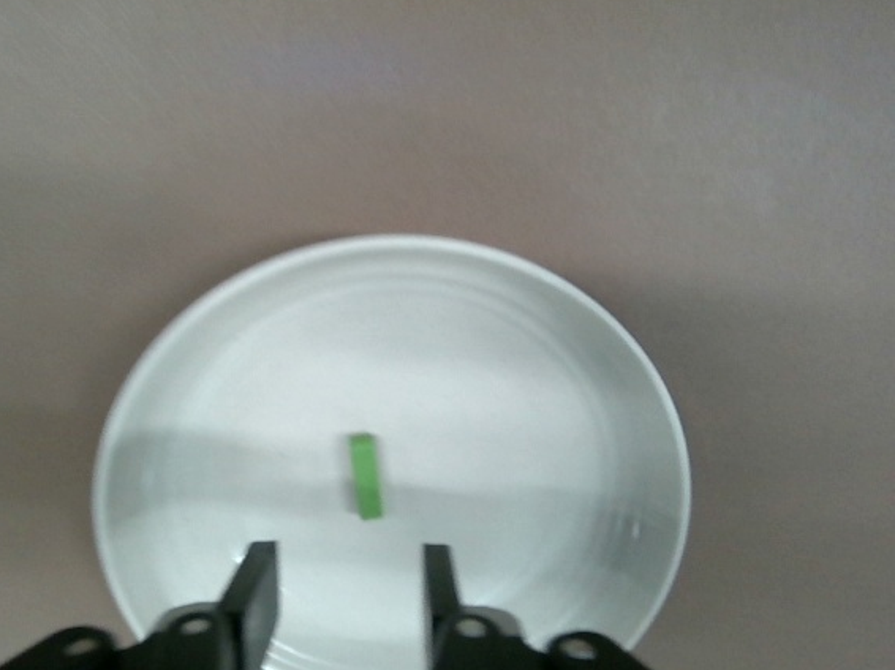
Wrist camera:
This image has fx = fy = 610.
**Whether the beige plate at (516, 373) is to the gripper's right.**
Yes

**Tool tip moves 70 mm along its heading. Still short of the beige plate at (516, 373) afterwards?**
No

**Tell me the up/down offset of the beige plate at (516, 373) relative to the end effector's line of sight in the wrist image. In millimetres, please.**
up 48

